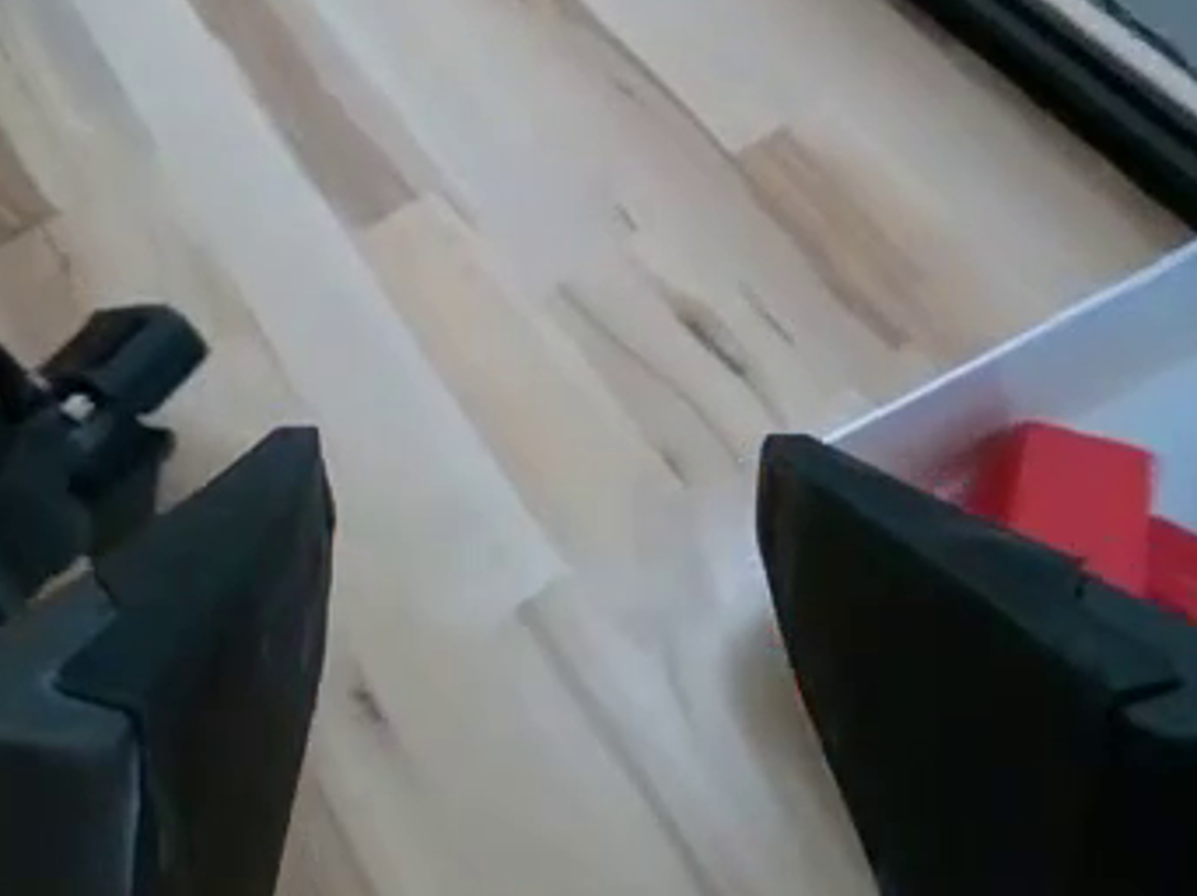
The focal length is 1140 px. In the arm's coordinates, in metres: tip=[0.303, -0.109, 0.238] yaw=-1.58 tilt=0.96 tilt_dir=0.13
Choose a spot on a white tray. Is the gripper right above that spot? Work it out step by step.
White tray: at (1132, 348)
Going straight down, the gripper lands at: (655, 833)
Gap right in the image ≈ 0.142 m
Gap up in the image ≈ 0.111 m
Image right, in the arm's axes = (cos(yaw), sin(yaw)) = (cos(-1.58), sin(-1.58)) = (-0.009, -1.000)
Image up, in the arm's axes = (-sin(yaw), cos(yaw)) = (1.000, -0.009)
Move = gap right × image right + gap up × image up = 0.142 × (-0.009, -1.000) + 0.111 × (1.000, -0.009) = (0.110, -0.143) m
Target = tip + move = (0.303, -0.109) + (0.110, -0.143) = (0.413, -0.252) m
Length of the move = √(0.110² + (-0.143)²) = 0.180 m
Lined up (within 0.02 m)? 0.180 ≥ 0.02, so no
